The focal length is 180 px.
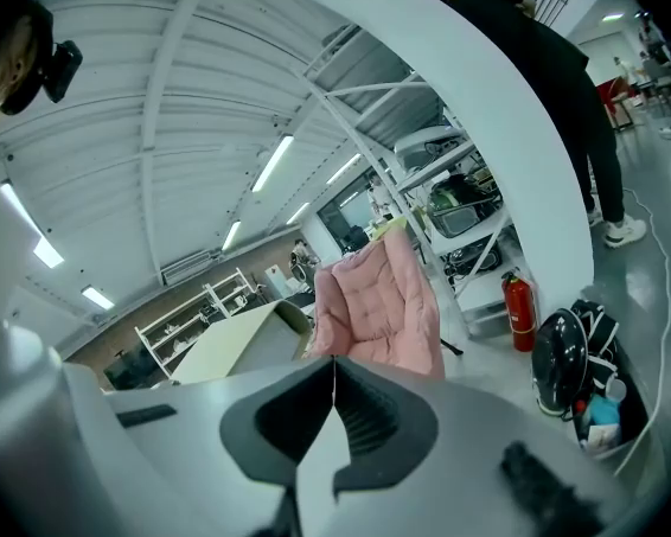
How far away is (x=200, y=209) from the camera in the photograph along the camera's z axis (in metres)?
2.919

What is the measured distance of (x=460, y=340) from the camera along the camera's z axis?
102.9 centimetres

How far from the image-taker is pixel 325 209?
541.8 cm

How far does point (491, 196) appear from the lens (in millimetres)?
840

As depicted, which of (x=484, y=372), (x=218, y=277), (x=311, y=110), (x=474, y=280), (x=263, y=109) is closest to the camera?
(x=484, y=372)

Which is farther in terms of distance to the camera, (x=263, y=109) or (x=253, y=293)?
(x=253, y=293)

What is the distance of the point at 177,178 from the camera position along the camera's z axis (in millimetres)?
1868

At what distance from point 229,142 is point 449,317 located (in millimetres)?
3353

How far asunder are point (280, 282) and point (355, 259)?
4.988 meters

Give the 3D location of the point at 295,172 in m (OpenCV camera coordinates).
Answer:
(-0.975, -2.371, 4.041)

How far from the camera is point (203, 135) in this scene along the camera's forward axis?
1593 mm

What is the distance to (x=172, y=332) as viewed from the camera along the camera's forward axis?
3.353 meters

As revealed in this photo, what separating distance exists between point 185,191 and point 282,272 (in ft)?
12.791

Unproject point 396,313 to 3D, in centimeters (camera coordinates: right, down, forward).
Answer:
(31.3, 23.1, 87.8)

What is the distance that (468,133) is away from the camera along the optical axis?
543 mm

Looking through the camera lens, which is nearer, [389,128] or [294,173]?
[389,128]

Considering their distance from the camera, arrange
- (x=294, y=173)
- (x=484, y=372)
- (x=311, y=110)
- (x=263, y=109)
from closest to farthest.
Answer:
1. (x=484, y=372)
2. (x=263, y=109)
3. (x=311, y=110)
4. (x=294, y=173)

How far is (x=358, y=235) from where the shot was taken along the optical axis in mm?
5661

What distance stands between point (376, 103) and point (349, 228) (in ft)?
15.440

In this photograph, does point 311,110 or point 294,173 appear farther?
point 294,173

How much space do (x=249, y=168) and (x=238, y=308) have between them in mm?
3643

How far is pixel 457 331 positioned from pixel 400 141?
4.423 feet

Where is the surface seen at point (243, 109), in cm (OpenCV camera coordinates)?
(-113.5, -197.6, 163.0)
